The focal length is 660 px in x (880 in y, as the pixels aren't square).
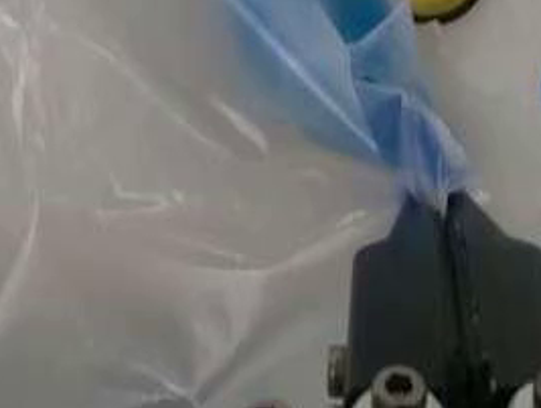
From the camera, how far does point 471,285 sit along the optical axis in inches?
4.09

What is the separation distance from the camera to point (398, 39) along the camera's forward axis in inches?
5.99

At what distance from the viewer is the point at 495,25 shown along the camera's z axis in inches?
13.75

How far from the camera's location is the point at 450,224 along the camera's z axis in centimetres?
12.2

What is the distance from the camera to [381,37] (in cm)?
15.2

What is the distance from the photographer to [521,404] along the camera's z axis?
0.08m
